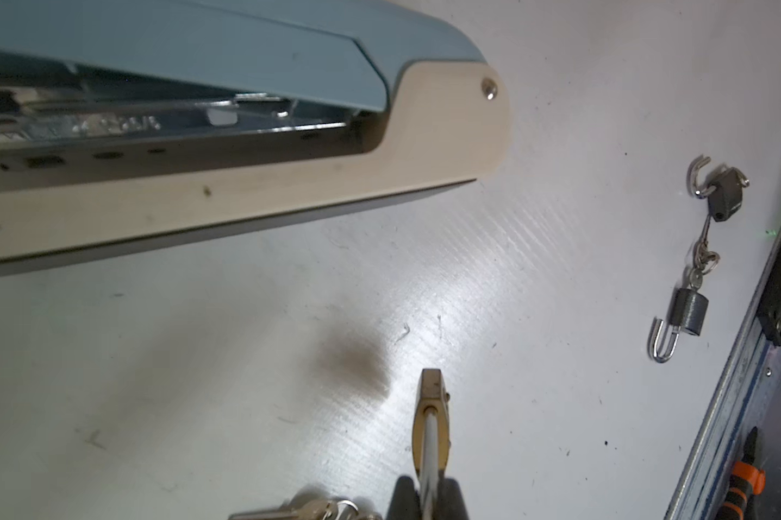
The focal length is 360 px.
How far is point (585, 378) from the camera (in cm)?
23.5
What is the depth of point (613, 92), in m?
0.218
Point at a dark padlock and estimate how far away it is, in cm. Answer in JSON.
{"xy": [726, 186], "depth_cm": 28.7}
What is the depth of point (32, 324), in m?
0.100
